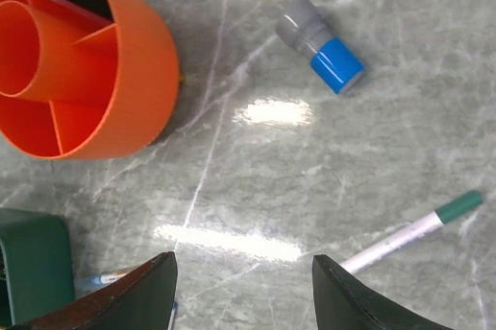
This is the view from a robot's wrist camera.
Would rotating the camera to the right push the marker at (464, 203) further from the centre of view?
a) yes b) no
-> b)
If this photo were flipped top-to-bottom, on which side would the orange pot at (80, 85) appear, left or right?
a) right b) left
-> b)
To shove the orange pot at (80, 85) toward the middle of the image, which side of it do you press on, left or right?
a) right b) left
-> b)
